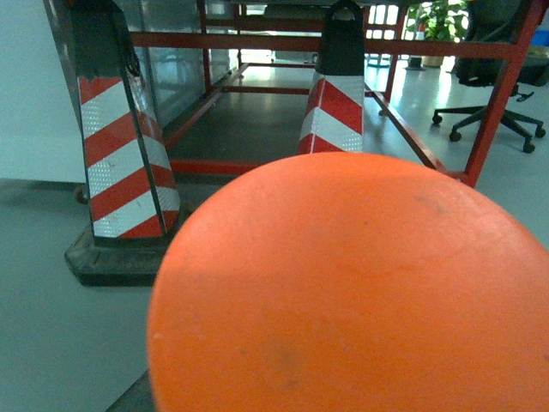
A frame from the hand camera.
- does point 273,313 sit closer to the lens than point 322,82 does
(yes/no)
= yes
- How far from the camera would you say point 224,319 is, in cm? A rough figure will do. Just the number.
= 7
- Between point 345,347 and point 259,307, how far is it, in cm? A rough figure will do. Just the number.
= 2
